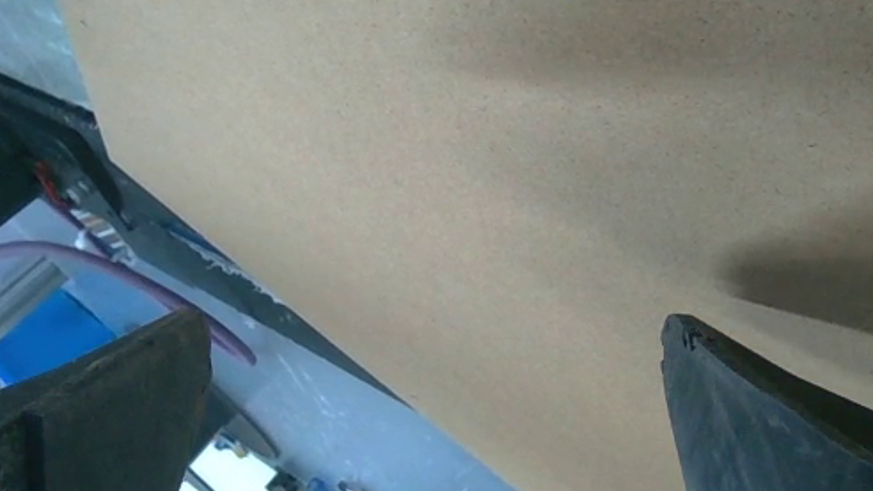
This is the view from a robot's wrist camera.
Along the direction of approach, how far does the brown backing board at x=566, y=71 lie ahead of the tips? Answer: Around 3.2cm.
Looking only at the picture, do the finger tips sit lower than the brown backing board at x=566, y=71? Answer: Yes.
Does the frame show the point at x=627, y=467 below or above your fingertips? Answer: Below.
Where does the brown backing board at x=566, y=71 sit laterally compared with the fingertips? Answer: Right: 2.5cm.
